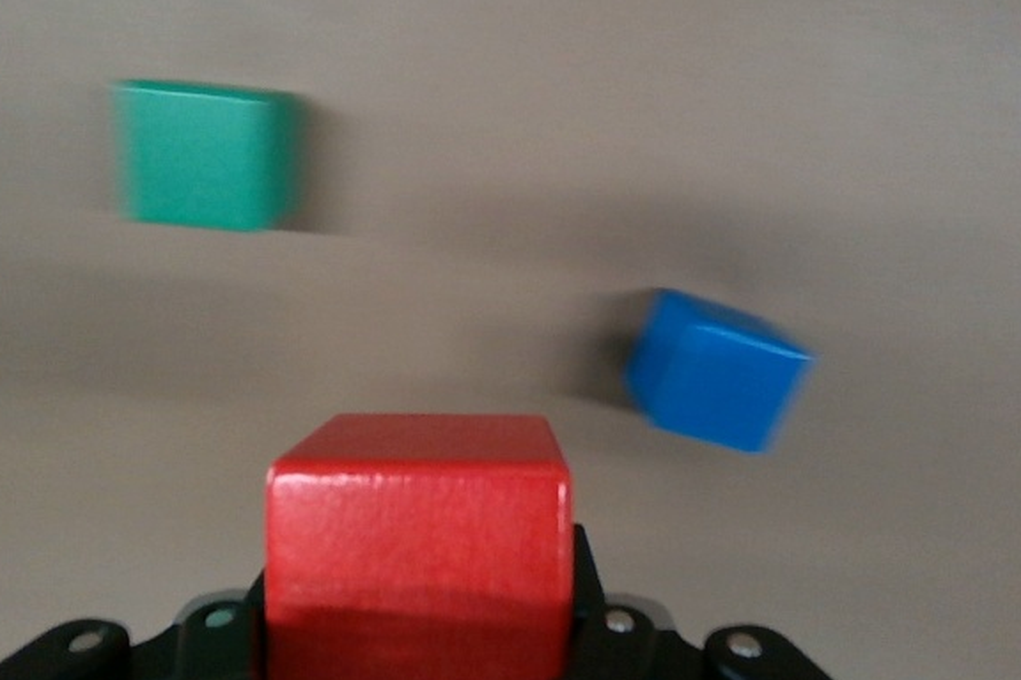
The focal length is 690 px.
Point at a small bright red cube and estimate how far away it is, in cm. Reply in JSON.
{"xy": [419, 564], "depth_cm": 12.8}
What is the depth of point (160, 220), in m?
0.25
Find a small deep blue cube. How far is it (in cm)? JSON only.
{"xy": [718, 367], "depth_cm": 27.4}
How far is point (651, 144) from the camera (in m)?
0.30
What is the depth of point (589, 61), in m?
0.28
